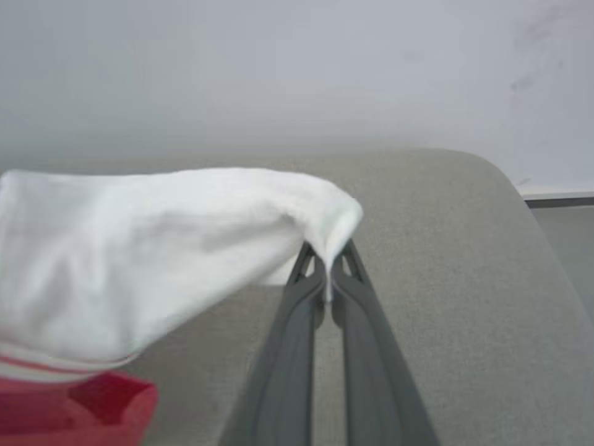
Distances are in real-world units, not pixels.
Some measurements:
### Checking: how far is the point at (273,84) from the point at (534,310)? Reply in plain English.
The estimated distance from the point at (534,310) to the point at (273,84) is 47.5 cm.

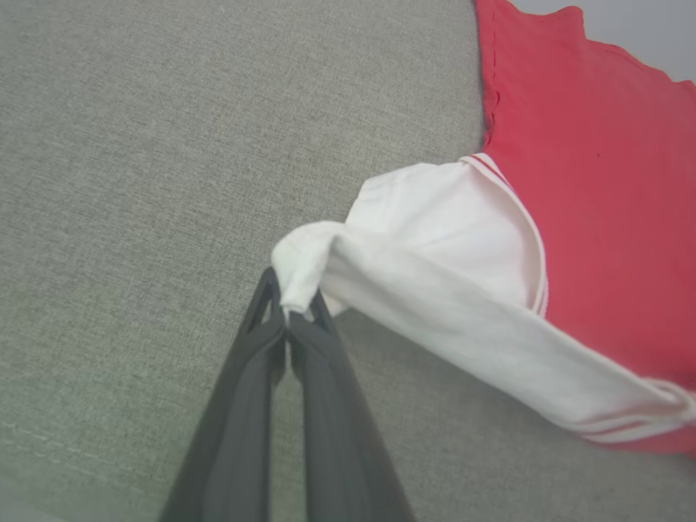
### Checking: how far is the point at (590,409) from the point at (650,192)? Reply in plain English.
The estimated distance from the point at (650,192) to the point at (590,409) is 16.8 cm.

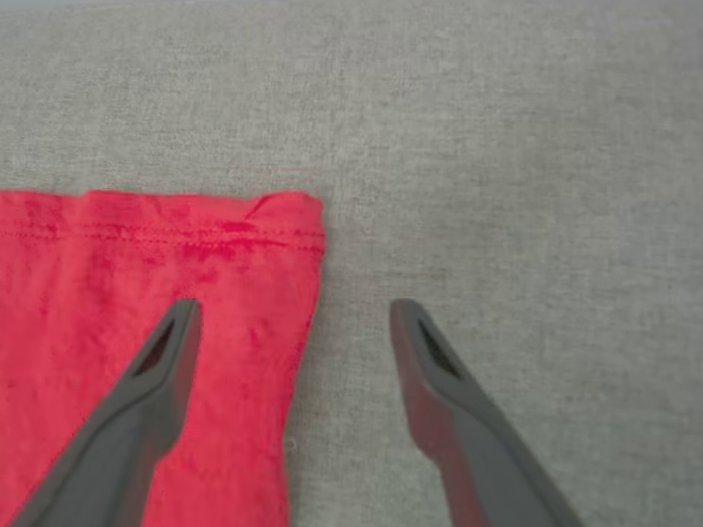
### Checking: how far is the point at (280,414) from the point at (322,252)? Reply in plain English.
The estimated distance from the point at (322,252) to the point at (280,414) is 5.8 cm.

